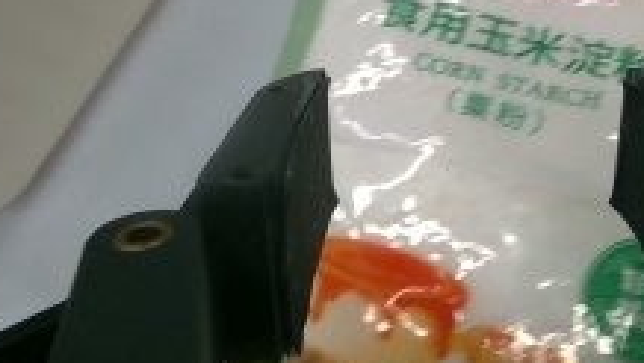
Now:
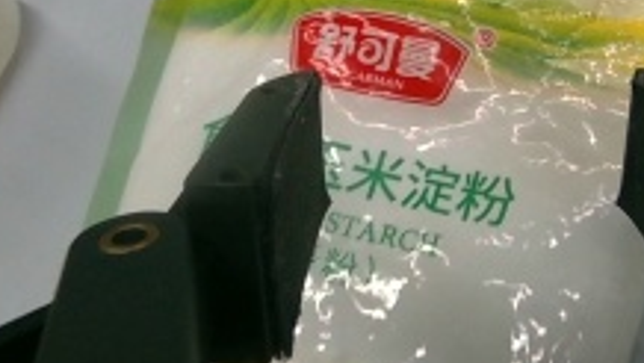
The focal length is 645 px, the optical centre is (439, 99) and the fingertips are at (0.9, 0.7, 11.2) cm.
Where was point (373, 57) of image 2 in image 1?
out of view
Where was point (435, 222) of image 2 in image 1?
[595, 84]
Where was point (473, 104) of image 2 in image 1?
out of view
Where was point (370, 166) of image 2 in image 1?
[535, 39]
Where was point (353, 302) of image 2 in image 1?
[527, 144]
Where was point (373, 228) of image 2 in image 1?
[540, 87]
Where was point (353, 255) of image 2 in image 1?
[524, 107]
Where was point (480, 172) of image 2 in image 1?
[634, 46]
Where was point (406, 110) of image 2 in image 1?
out of view
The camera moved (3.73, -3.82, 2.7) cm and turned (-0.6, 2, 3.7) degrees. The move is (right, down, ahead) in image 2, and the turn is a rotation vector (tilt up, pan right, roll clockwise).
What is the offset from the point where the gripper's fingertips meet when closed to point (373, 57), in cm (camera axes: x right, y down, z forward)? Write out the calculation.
In image 1: out of view, so can't triangulate
Depth by eye ≈ 17.2 cm
Right of the camera = (x - centre x) × depth / focal length = (373 - 439) × 17.2 / 645 = -1.8 cm
Down from the camera = (y - centre y) × depth / focal length = (57 - 99) × 17.2 / 645 = -1.1 cm
From the fingertips = (right, down, depth) - fingertips = (-1.8, -1.1, 17.2) - (0.9, 0.7, 11.2) = (-2.7, -1.8, 6.0) cm
Between the fingers? no
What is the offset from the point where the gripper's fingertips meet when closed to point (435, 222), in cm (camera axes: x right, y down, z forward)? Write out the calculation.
In image 1: (595, 84)
Lens distortion: small
Without the rotation = (595, 84) rotated by (0.6, -2, -3.7) degrees = (570, 68)
Parallax in y = 68 - 222 = -154 px
Pixels from centre = 68 - 99 = -31 px
Depth = (focal length × move down - pixels from centre × move ahead) / parallax = (645 × (-3.82) - (-31) × 2.7) / (-154) = (-2463.9 - (-83.7)) / (-154) = -2380.2 / (-154) = 15.5 cm
Right of the camera = (x - centre x) × depth / focal length = (435 - 439) × 15.5 / 645 = -0.1 cm
Down from the camera = (y - centre y) × depth / focal length = (222 - 99) × 15.5 / 645 = 3.0 cm
From the fingertips = (right, down, depth) - fingertips = (-0.1, 3.0, 15.5) - (0.9, 0.7, 11.2) = (-1.0, 2.3, 4.3) cm
Between the fingers? no
